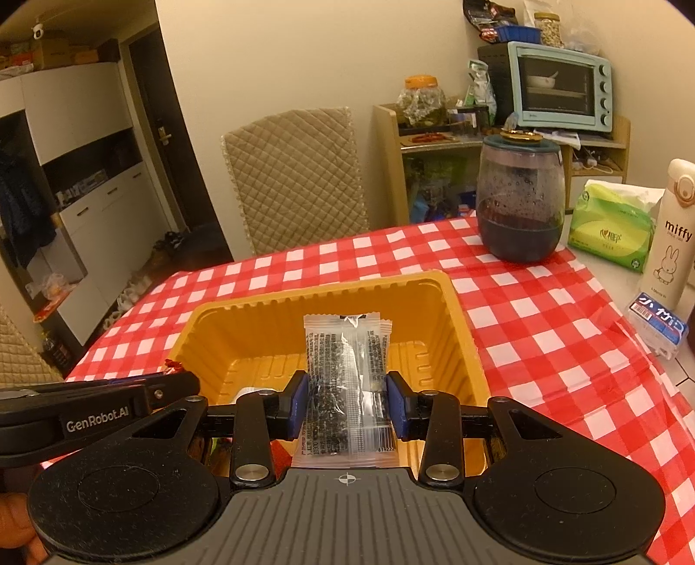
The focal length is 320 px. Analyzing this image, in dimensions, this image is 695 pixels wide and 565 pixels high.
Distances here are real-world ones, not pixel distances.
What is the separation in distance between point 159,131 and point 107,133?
1.930 feet

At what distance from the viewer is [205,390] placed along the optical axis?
295 millimetres

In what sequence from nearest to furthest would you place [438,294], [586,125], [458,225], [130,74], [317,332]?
[317,332] < [438,294] < [458,225] < [586,125] < [130,74]

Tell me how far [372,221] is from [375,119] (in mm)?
419

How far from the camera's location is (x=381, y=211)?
4.204ft

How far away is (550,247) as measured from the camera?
1.179ft

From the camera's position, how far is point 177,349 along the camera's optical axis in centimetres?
28.3

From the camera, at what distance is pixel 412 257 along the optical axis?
17.50 inches

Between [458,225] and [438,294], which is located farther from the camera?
[458,225]

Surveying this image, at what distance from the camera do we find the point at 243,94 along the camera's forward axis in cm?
99.7

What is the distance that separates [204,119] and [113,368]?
3.511 ft

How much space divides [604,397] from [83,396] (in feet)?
1.156

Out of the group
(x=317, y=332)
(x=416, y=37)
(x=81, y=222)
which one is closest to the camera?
(x=317, y=332)

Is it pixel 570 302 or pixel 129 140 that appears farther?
pixel 129 140

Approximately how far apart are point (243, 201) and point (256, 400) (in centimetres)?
103.0

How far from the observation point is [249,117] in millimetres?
1054

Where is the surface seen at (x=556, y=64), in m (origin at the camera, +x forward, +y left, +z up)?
(0.674, -0.680, 0.767)

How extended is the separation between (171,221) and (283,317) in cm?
301.7

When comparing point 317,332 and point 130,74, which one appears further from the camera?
point 130,74

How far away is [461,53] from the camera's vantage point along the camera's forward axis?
90.4cm

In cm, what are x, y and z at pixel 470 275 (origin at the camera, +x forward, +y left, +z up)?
(38.8, -15.6, 3.2)

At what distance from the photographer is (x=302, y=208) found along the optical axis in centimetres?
104.4

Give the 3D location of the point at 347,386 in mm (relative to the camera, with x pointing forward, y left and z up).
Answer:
(133, 0, -36)
